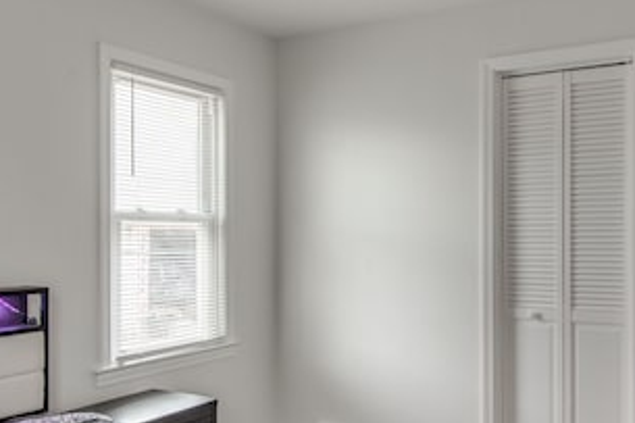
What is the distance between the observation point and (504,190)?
138 inches

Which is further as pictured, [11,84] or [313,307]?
[313,307]

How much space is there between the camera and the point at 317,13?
3.84 m

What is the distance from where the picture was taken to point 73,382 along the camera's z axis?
3090mm

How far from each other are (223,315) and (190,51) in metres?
1.46

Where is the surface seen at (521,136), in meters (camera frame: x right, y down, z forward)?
(1.09, -0.39, 3.49)

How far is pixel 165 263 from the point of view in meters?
3.62

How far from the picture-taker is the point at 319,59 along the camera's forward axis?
164 inches

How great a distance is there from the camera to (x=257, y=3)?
146 inches

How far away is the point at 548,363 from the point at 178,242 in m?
2.08

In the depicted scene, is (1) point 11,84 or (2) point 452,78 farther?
(2) point 452,78

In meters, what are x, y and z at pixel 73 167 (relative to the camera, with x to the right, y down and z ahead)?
(-1.07, -0.18, 3.17)

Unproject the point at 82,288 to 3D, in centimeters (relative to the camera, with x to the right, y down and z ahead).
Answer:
(-105, 36, 317)

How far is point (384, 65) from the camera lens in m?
3.90

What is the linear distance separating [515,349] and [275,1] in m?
2.24

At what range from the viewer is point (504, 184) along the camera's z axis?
3513 millimetres

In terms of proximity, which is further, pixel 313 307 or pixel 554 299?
pixel 313 307

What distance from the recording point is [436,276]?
365cm

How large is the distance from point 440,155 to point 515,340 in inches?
43.0

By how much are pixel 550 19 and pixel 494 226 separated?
1075 millimetres

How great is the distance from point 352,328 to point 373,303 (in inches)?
8.4
